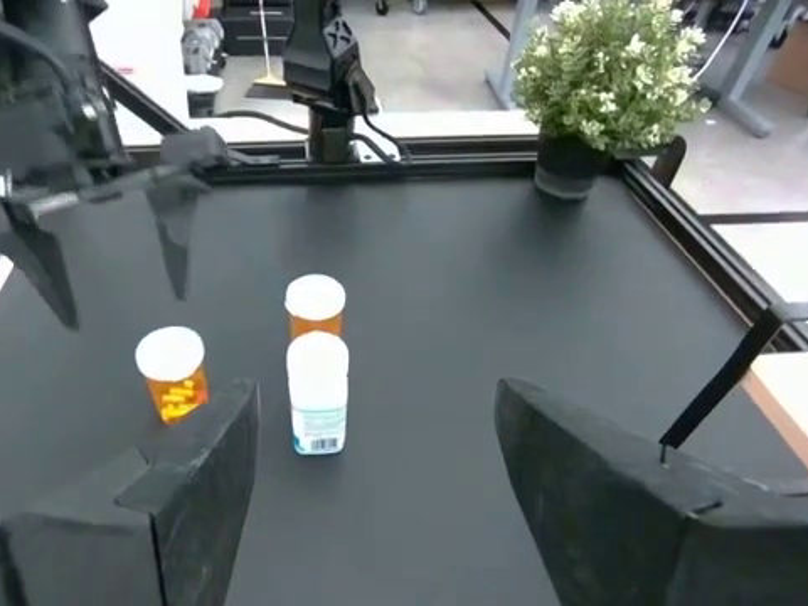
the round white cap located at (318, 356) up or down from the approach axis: Down.
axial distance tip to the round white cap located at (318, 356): 9in.
